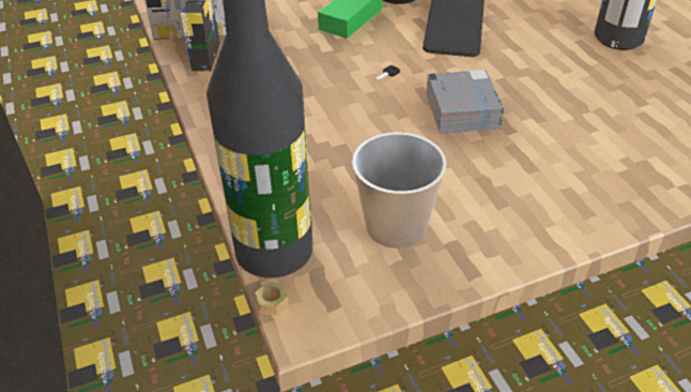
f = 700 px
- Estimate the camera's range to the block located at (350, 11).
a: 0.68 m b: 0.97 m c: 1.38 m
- b
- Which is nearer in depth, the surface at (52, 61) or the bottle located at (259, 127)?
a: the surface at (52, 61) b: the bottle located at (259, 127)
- b
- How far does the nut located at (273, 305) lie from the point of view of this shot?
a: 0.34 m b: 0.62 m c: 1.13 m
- b
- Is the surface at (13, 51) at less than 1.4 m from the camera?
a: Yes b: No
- b
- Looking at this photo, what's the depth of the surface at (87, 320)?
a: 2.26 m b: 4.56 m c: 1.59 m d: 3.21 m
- c
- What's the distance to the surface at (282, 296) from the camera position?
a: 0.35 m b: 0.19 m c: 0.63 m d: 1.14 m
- c
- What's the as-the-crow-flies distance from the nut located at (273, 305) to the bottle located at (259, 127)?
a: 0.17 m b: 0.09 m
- a
